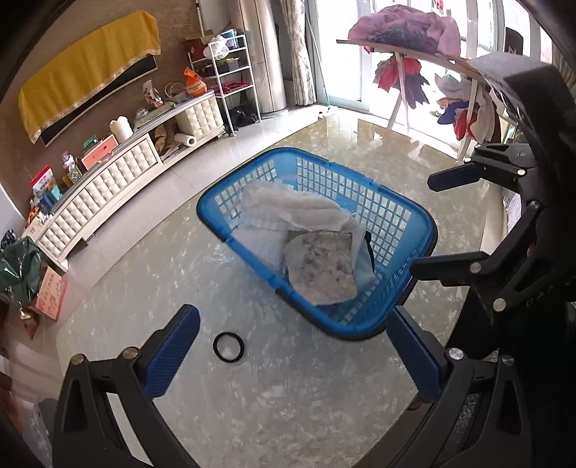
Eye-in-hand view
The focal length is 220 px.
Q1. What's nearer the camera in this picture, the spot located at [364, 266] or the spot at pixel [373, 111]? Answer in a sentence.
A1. When the spot located at [364, 266] and the spot at pixel [373, 111] are compared by distance to the camera, the closer is the spot located at [364, 266].

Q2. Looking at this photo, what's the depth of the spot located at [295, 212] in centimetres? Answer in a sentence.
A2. The camera's distance to the spot located at [295, 212] comes out to 27.8 cm.

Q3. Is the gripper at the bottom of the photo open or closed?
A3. Open

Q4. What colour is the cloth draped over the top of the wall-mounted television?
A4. The cloth over the television is yellow.

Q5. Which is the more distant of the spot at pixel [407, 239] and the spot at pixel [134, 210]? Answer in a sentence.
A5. Measured from the camera, the farther of the spot at pixel [407, 239] and the spot at pixel [134, 210] is the spot at pixel [134, 210].

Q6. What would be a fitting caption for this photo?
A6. A robot gripper hovers over a speckled surface holding a blue basket with pale fabric inside, in a lived-in room.

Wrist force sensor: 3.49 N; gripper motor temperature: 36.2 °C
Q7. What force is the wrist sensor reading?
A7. 3.49 N

